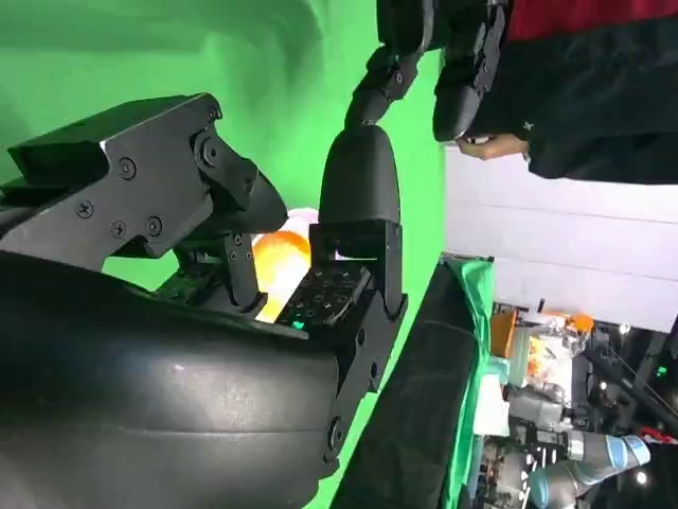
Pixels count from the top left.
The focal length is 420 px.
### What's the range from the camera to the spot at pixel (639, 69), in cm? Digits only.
64.0

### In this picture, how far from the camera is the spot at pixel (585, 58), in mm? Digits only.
667

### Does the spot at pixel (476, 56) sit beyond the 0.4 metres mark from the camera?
No

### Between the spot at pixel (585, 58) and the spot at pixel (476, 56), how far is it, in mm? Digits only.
580

